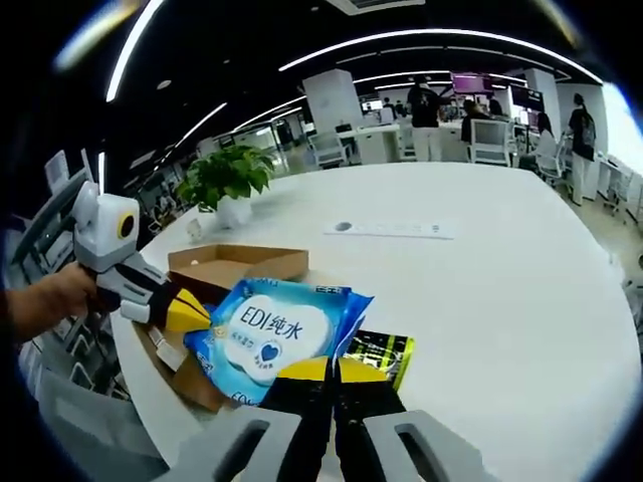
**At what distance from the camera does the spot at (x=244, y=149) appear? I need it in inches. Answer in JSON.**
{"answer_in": 25}

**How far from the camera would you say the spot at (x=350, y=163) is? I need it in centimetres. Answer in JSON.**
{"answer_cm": 313}

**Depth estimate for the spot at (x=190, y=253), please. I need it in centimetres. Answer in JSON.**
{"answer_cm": 44}

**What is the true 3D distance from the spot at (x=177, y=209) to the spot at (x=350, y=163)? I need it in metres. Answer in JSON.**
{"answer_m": 4.45}

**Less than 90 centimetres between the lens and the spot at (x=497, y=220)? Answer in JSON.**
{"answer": true}

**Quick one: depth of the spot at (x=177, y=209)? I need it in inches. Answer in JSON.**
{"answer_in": 171}

